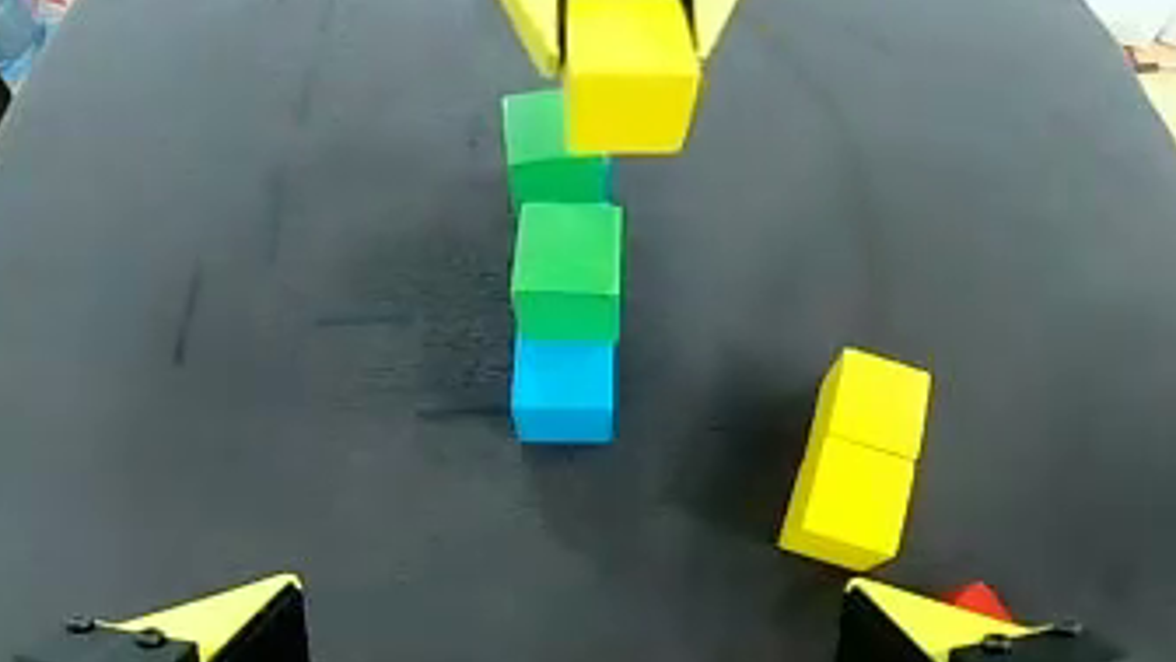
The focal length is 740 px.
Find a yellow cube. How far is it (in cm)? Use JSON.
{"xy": [631, 61], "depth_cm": 16.6}
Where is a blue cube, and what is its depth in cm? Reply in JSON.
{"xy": [561, 376], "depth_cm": 21.9}
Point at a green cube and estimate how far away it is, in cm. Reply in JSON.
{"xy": [572, 243], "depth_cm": 20.8}
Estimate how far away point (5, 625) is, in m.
0.206
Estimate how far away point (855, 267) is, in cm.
27.1
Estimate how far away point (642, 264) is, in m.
0.275
